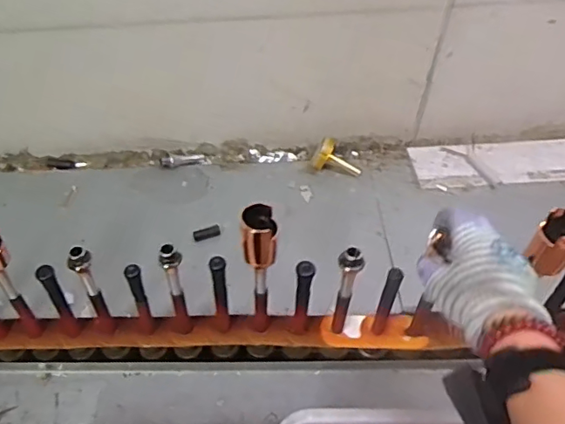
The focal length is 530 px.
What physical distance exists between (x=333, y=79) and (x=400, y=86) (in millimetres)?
119

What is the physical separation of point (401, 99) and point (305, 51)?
20.8 cm

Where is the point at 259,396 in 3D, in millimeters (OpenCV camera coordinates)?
(-32, 245, 705)

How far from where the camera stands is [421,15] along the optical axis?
81.2cm

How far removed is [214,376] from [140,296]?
15.3cm

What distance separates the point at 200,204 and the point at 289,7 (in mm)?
362

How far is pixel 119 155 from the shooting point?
3.280 feet

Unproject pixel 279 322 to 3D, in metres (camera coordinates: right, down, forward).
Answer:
(-0.006, 0.151, 0.731)

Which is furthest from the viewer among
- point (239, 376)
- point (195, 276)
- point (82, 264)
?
point (195, 276)

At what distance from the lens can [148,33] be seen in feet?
2.819

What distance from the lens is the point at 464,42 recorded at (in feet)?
2.822

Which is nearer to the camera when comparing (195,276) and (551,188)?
(195,276)

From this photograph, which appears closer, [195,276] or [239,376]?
[239,376]

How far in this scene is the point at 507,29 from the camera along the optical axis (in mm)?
855

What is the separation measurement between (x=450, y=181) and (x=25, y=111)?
2.528 feet

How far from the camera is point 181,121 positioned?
972mm

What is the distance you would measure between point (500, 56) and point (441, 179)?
0.218 m

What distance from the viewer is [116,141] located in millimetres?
984

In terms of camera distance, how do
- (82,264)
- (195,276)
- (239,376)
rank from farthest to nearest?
(195,276) → (239,376) → (82,264)

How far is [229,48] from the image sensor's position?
0.860 metres

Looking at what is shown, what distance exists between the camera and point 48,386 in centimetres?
70.8

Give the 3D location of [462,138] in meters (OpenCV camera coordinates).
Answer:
(0.332, -0.138, 1.028)

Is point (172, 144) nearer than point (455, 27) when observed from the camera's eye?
No
